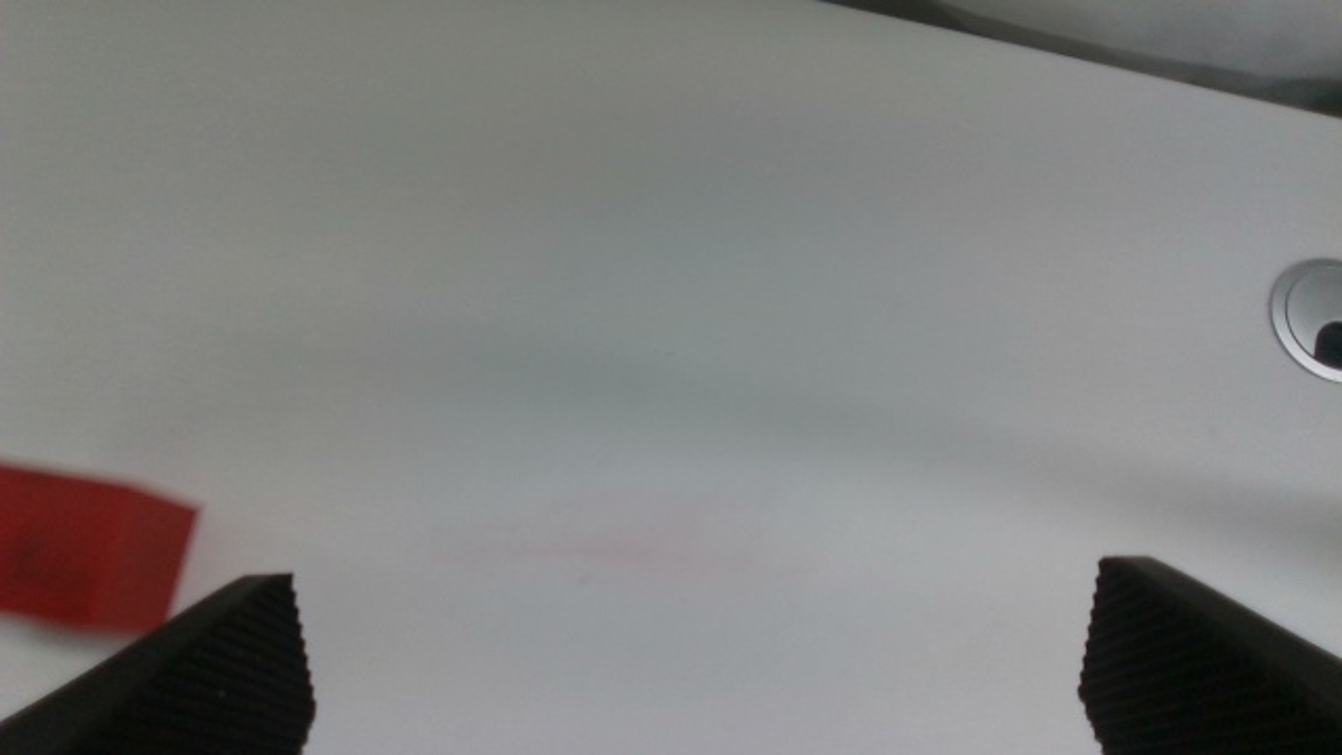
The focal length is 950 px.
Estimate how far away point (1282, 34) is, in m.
0.440
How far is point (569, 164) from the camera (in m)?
0.410
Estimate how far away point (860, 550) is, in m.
0.368
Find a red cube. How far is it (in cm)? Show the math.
Location: (91, 550)
Edges: (75, 630), (101, 481)
Apparent size = √((101 − 75)² + (630 − 481)²) = 151 px
Real size ≈ 4.8 cm
Depth = focal length × real size ÷ apparent size = 950 × 4.8 ÷ 151 = 30.2 cm
